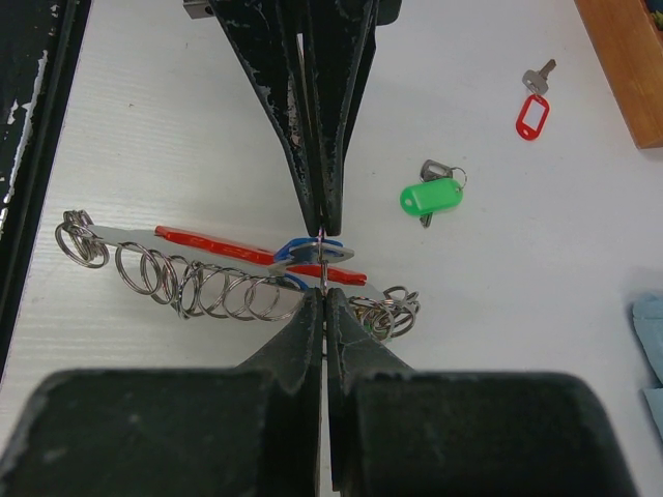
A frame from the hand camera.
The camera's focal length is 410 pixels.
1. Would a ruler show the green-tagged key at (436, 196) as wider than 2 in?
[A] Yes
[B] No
B
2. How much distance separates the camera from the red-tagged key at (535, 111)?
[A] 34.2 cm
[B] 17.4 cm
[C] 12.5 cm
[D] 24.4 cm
A
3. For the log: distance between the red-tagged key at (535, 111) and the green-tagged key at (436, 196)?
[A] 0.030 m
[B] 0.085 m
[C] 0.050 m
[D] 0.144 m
D
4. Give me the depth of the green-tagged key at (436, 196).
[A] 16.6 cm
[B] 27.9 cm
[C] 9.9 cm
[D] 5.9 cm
B
